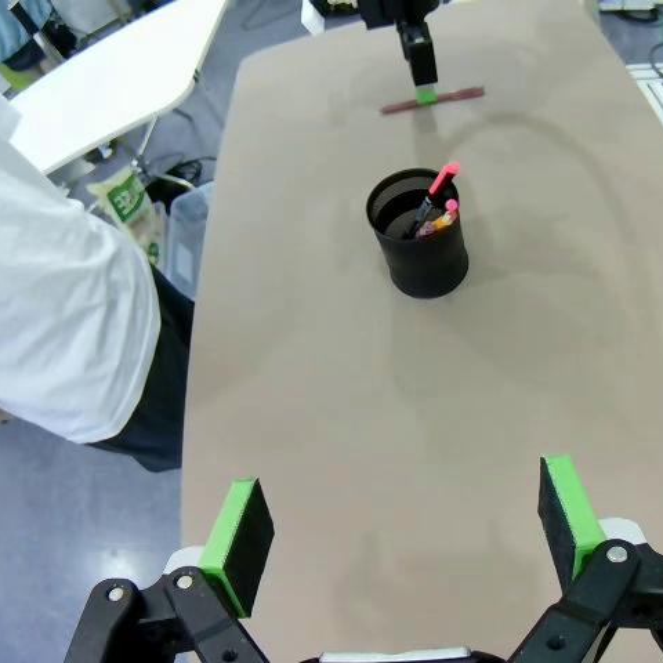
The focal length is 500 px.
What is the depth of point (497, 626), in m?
0.36
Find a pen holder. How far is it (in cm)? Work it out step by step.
Location: (428, 265)
Edge pixels: (396, 173), (444, 295)
Size in the image = √((444 - 396)² + (295 - 173)²) = 131 px
Real size ≈ 12.7 cm
Distance from the camera = focal length · real size / size in the image = 500 · 12.7 / 131 = 48.5 cm
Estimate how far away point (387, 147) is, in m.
0.60
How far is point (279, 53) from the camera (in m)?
0.76
